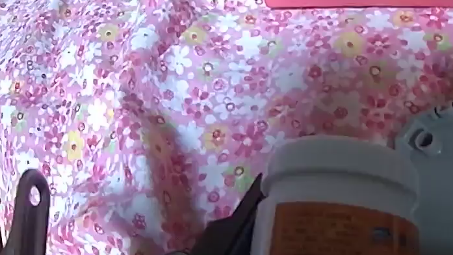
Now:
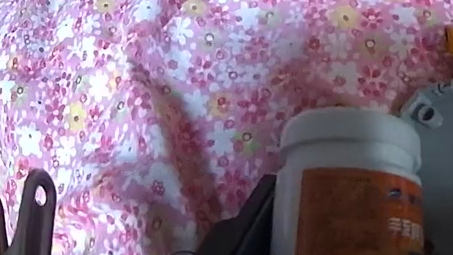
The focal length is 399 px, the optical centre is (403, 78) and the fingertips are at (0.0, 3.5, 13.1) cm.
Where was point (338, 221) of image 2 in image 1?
out of view
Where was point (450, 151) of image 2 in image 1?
out of view
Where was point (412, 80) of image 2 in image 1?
[420, 110]
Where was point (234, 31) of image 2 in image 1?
[235, 61]
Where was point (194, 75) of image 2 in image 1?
[190, 105]
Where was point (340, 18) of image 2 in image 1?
[344, 45]
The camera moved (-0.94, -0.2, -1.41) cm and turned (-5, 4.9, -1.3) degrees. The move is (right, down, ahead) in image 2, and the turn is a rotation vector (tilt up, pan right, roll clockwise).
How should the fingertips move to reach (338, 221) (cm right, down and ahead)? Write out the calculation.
Match in image 1: out of view, so can't triangulate
Estimated depth ≈ 8.6 cm
Right of the camera ≈ -1.5 cm
Down from the camera ≈ 3.3 cm
From the fingertips = (right, down, depth) - fingertips = (-1.5, 3.3, 8.6) - (0.0, 3.5, 13.1) = (-1.5, -0.2, -4.5) cm
Between the fingers? maybe
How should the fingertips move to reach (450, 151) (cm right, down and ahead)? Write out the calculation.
Match in image 1: out of view, so can't triangulate
Estimated depth ≈ 12.2 cm
Right of the camera = (x - centre x) · depth / focal length = (450 - 403) · 12.2 / 399 = 1.4 cm
Down from the camera = (y - centre y) · depth / focal length = (151 - 78) · 12.2 / 399 = 2.2 cm
From the fingertips = (right, down, depth) - fingertips = (1.4, 2.2, 12.2) - (0.0, 3.5, 13.1) = (1.4, -1.3, -0.9) cm
Between the fingers? maybe
